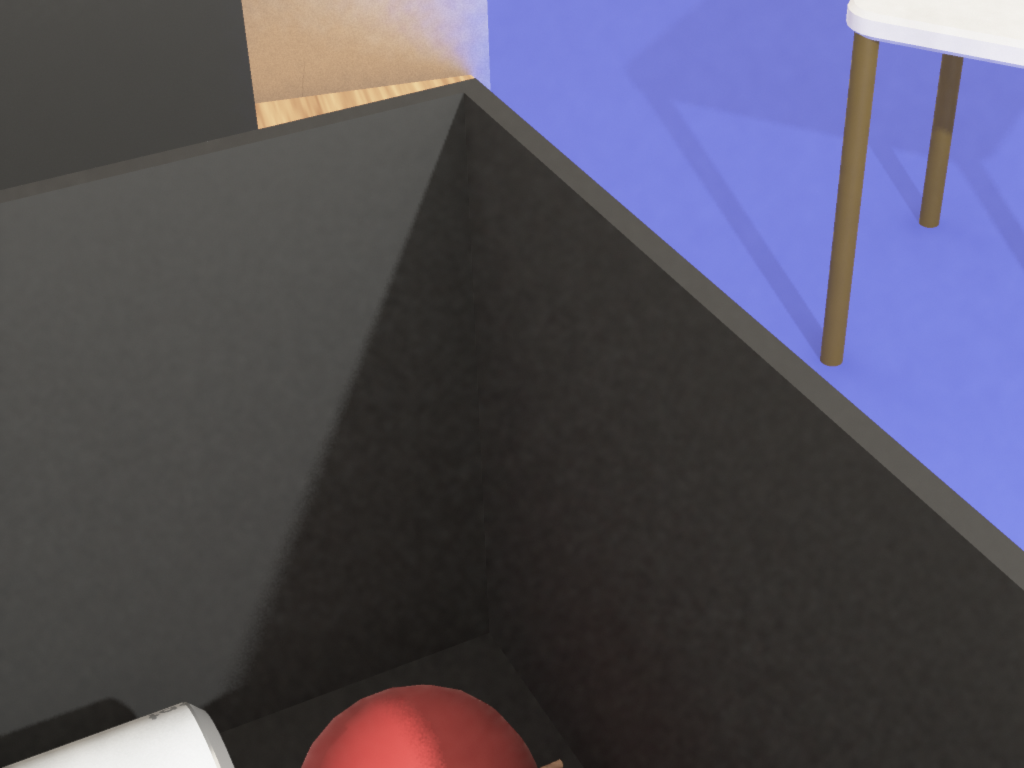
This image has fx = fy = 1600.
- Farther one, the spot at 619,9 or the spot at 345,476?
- the spot at 619,9
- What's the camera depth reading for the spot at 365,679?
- 57cm
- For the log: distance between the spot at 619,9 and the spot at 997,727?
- 269cm
